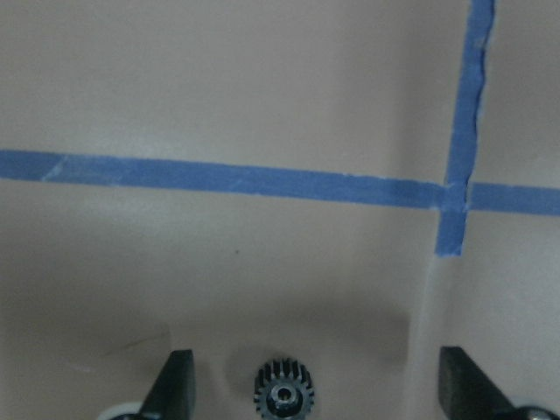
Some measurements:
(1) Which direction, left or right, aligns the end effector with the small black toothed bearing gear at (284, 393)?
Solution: Left
